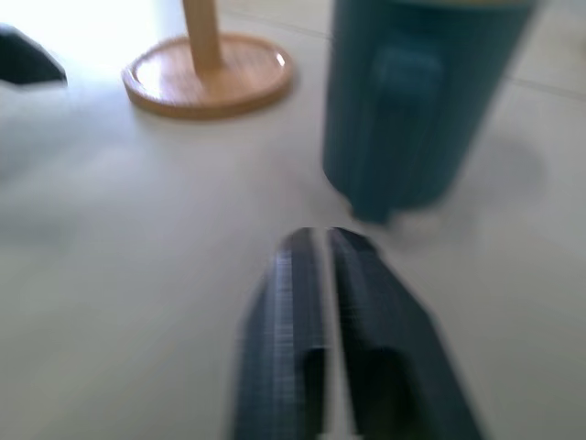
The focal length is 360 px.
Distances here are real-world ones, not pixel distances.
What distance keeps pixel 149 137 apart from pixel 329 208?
0.426 ft

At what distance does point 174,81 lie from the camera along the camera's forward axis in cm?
26.9

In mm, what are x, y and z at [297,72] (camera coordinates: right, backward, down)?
(7, -302, -123)

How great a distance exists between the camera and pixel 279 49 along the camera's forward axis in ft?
1.033

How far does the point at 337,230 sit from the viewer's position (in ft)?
0.293

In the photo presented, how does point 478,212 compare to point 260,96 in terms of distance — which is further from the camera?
point 260,96

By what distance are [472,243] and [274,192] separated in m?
0.100

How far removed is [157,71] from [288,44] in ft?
0.425

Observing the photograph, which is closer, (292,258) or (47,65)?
(292,258)

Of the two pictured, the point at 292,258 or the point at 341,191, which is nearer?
the point at 292,258

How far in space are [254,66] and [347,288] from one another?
10.27 inches

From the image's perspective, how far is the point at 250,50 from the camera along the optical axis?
306 millimetres

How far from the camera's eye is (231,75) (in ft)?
0.908

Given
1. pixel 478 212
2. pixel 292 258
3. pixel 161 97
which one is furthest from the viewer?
pixel 161 97

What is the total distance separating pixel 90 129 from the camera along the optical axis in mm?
240

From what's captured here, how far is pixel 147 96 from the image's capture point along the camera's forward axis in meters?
0.251

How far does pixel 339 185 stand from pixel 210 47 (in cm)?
16.0

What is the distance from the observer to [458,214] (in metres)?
0.179

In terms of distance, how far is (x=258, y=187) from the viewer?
19.8 cm

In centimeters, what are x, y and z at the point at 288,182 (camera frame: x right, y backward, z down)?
(0.0, -20.1, -2.0)

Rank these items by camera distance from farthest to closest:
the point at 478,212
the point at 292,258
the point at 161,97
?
the point at 161,97 → the point at 478,212 → the point at 292,258

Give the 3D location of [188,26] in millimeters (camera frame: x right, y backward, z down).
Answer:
(-69, -248, -134)

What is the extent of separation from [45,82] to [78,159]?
0.045 m
